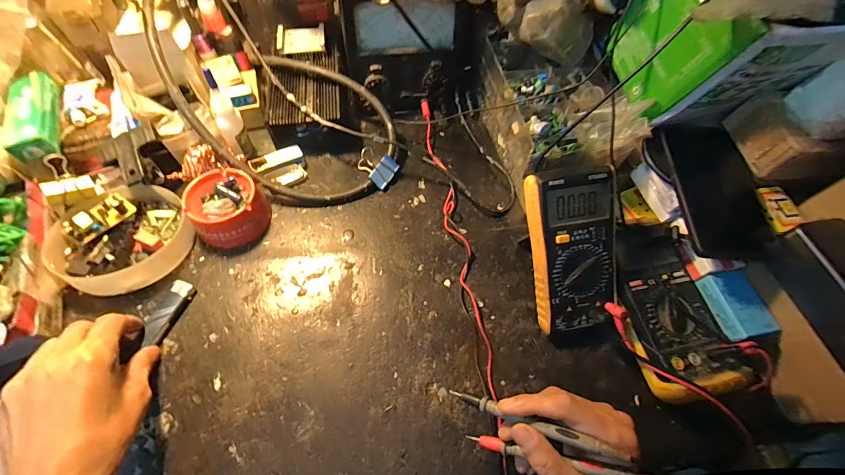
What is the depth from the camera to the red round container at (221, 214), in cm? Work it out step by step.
Opposite edges: (206, 172), (249, 245)
Actual size parallel to the image plane ≈ 10.1 cm
Size in the image = √((249 − 206)² + (245 − 172)²) = 85 px
Focal length ≈ 360 px
Distance from the camera = focal length × actual size / size in the image = 360 × 10.1 / 85 = 42.8 cm
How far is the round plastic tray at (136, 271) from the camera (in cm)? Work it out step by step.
Opposite edges: (51, 273), (180, 200)
Actual size parallel to the image plane ≈ 16.7 cm
Size in the image = √((180 − 51)² + (273 − 200)²) = 148 px
Distance from the camera = focal length × actual size / size in the image = 360 × 16.7 / 148 = 40.6 cm
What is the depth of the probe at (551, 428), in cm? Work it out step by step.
Opposite edges: (448, 389), (631, 465)
Actual size parallel to the image plane ≈ 15.6 cm
Size in the image = √((631 − 448)² + (465 − 389)²) = 198 px
Distance from the camera = focal length × actual size / size in the image = 360 × 15.6 / 198 = 28.4 cm
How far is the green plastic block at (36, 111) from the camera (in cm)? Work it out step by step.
Opposite edges: (32, 71), (31, 162)
Actual size parallel to the image plane ≈ 10.6 cm
Size in the image = √((32 − 31)² + (162 − 71)²) = 91 px
Distance from the camera = focal length × actual size / size in the image = 360 × 10.6 / 91 = 41.9 cm
